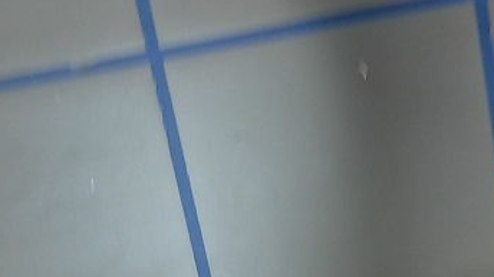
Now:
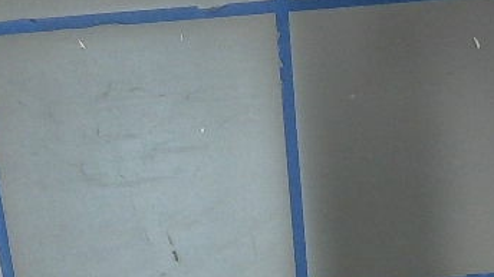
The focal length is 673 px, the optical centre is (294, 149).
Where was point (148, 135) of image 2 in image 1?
[39, 195]
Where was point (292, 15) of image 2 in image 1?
[166, 61]
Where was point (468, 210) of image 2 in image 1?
[377, 242]
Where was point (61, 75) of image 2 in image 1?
out of view
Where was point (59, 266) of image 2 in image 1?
out of view
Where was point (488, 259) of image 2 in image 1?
out of view
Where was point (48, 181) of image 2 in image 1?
out of view
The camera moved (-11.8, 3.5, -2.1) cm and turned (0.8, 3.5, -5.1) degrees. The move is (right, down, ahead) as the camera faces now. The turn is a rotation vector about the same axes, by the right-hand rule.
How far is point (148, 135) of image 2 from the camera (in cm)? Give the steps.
Same point in image 1: (39, 195)
Lens distortion: small
With the camera's turn undone = (39, 195) rotated by (-0.8, -3.5, 5.1) degrees = (-13, 180)
Parallax in x = -13 - 148 = -161 px
Pixels from centre = -13 - 294 = -307 px
Depth = (focal length × move right - pixels from centre × move ahead) / parallax = (673 × (-11.8) - (-307) × (-2.1)) / (-161) = (-7941.4 - 644.7) / (-161) = -8586.1 / (-161) = 53.3 cm
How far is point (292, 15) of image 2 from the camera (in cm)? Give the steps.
Same point in image 1: (166, 61)
Lens distortion: small
With the camera's turn undone = (166, 61) rotated by (-0.8, -3.5, 5.1) degrees = (131, 56)
Parallax in x = 131 - 292 = -161 px
Pixels from centre = 131 - 294 = -163 px
Depth = (focal length × move right - pixels from centre × move ahead) / parallax = (673 × (-11.8) - (-163) × (-2.1)) / (-161) = (-7941.4 - 342.3) / (-161) = -8283.7 / (-161) = 51.5 cm
